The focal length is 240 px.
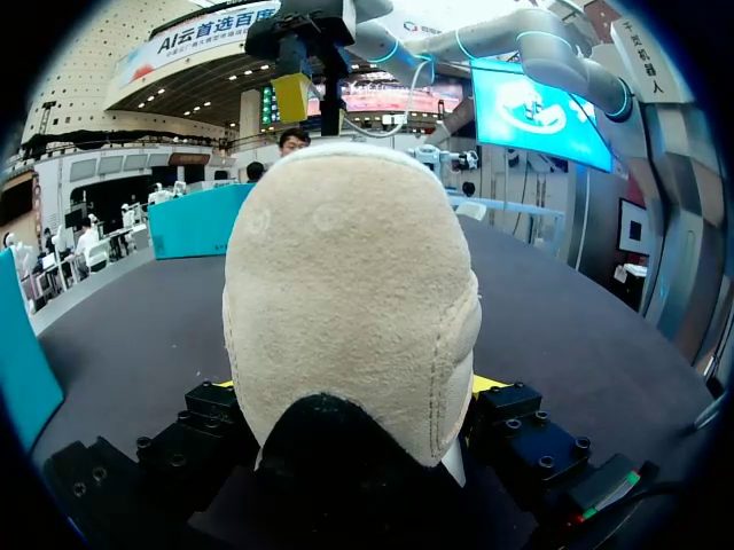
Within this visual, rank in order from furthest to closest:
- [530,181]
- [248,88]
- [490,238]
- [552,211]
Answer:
[248,88], [530,181], [552,211], [490,238]

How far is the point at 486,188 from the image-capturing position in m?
4.40

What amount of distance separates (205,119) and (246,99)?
157.1 centimetres

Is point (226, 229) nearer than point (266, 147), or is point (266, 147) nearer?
point (226, 229)

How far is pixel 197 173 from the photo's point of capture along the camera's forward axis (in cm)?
526.4

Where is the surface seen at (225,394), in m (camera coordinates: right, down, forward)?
(-0.049, 0.040, 0.068)

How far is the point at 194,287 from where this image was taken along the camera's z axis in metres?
0.29

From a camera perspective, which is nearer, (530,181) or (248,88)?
(530,181)

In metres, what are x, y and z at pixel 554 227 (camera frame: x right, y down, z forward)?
(2.109, -0.595, 2.042)

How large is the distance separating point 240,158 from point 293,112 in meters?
7.38

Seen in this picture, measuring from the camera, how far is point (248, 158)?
567.4 centimetres

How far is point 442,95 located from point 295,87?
5.96m

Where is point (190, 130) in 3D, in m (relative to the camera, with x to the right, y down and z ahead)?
(-5.004, -4.352, 4.603)

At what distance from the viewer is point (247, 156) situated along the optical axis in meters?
5.65

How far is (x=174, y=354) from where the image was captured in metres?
0.15

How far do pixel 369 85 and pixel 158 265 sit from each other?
6.11 meters

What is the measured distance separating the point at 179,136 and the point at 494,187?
8.12 meters

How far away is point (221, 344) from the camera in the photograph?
174 millimetres

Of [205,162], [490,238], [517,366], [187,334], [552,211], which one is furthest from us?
[205,162]

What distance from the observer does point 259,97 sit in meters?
4.50

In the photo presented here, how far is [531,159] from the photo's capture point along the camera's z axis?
2822 mm

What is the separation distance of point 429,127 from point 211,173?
20.281 feet
